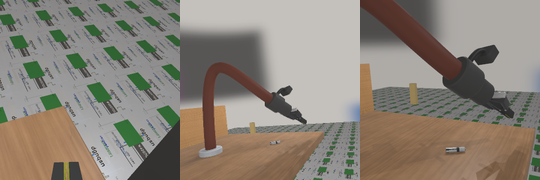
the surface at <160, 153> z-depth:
68 centimetres
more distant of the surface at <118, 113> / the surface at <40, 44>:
the surface at <40, 44>
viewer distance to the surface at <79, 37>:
155 centimetres
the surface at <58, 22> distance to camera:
163 centimetres
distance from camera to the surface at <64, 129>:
25 centimetres
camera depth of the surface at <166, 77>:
143 centimetres
